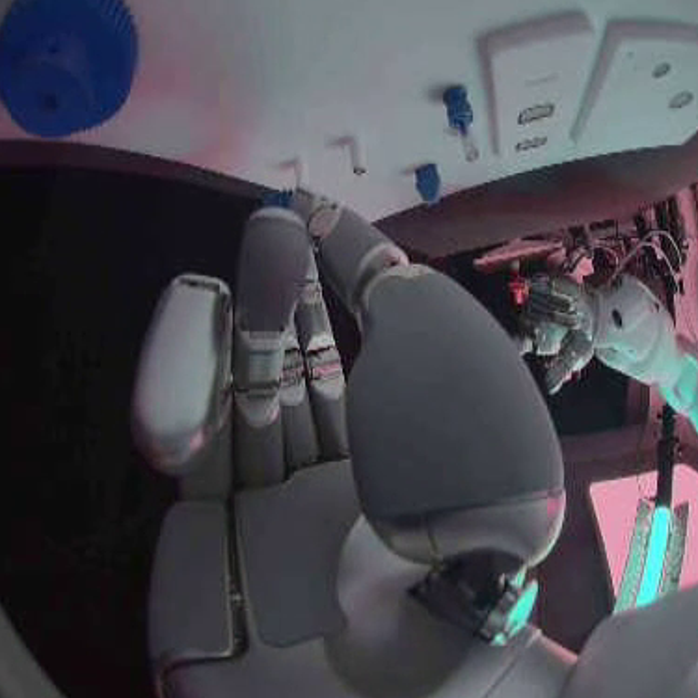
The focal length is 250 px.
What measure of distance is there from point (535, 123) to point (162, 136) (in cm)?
21.6

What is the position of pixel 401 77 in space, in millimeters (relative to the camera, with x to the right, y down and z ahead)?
(24, -101, 87)

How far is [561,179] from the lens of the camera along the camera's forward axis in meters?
0.19

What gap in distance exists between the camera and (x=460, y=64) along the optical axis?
77mm

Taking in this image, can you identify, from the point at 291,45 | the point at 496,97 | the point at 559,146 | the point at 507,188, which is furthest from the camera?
the point at 507,188

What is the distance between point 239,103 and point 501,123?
148mm

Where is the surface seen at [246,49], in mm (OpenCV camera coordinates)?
(-40, -88, 62)

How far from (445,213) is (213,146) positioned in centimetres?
27.9

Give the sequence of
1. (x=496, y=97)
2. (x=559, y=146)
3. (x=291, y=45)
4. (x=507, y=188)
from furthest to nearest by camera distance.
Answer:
1. (x=507, y=188)
2. (x=559, y=146)
3. (x=496, y=97)
4. (x=291, y=45)

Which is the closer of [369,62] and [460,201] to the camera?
[369,62]

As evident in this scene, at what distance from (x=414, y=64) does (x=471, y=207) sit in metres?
0.24

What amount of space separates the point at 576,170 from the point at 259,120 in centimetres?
29.5

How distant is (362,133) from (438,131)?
0.168 feet

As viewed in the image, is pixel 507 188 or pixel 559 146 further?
pixel 507 188

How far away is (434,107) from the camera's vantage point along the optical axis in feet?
0.35

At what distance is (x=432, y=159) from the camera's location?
0.538 ft

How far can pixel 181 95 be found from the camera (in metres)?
0.07

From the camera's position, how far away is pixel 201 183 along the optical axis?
5.35 inches

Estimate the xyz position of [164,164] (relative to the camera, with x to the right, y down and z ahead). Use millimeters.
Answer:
(-109, -82, 107)

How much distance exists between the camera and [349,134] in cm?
12.7

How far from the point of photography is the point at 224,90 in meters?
0.08

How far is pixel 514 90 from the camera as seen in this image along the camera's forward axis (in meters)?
0.08

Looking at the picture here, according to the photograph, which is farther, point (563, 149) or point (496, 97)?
point (563, 149)
